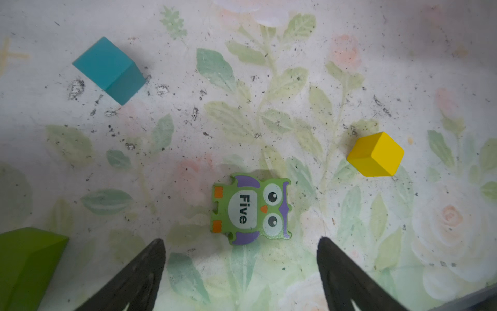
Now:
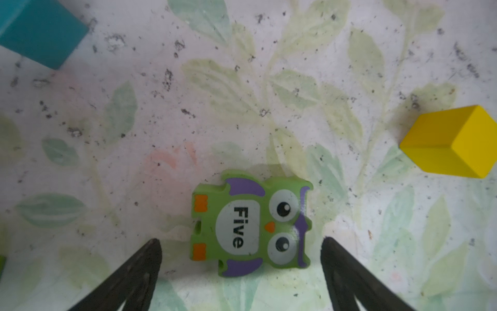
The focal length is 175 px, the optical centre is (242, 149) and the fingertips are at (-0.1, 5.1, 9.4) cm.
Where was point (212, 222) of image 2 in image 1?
[225, 205]
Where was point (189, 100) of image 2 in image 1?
[208, 127]
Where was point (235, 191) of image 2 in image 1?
[240, 184]
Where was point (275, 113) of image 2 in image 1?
[265, 136]
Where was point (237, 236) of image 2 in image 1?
[242, 215]
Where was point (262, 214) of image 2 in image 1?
[258, 200]
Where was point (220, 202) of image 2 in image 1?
[231, 191]
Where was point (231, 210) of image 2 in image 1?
[238, 197]
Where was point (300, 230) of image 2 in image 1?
[284, 211]
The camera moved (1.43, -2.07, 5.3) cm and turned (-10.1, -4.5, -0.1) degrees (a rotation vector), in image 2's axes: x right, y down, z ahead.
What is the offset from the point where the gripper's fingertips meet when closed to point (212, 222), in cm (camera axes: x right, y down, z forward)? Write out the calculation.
Match in image 1: (225, 205)
Lens distortion: small
Without the rotation = (225, 205) rotated by (10.1, 4.5, 0.1) degrees = (239, 172)
Disparity in y = 172 - 222 = -50 px
Pixels from centre = 172 - 149 = 23 px
Depth = (focal length · move down - pixels from centre · move ahead) / disparity = (175 · (-2.07) - 23 · 5.3) / (-50) = (-362.25 - 121.9) / (-50) = -484.15 / (-50) = 9.7 cm
Right of the camera ≈ -1.7 cm
Down from the camera ≈ 3.8 cm
Offset = (right, down, depth) - fingertips = (-1.7, 3.8, 9.7) - (-0.1, 5.1, 9.4) = (-1.6, -1.3, 0.3) cm
Between the fingers? maybe
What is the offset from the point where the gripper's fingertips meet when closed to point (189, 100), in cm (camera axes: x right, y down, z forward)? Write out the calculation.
Match in image 1: (208, 127)
Lens distortion: small
Without the rotation = (208, 127) rotated by (10.1, 4.5, 0.1) degrees = (221, 95)
Disparity in x = 221 - 189 = 32 px
Pixels from centre = 221 - 242 = -21 px
Depth = (focal length · move right - pixels from centre · move ahead) / disparity = (175 · 1.43 - (-21) · 5.3) / 32 = (250.25 - (-111.3)) / 32 = 361.55 / 32 = 11.3 cm
Right of the camera ≈ -3.4 cm
Down from the camera ≈ -3.0 cm
Offset = (right, down, depth) - fingertips = (-3.4, -3.0, 11.3) - (-0.1, 5.1, 9.4) = (-3.3, -8.1, 1.9) cm
Between the fingers? no
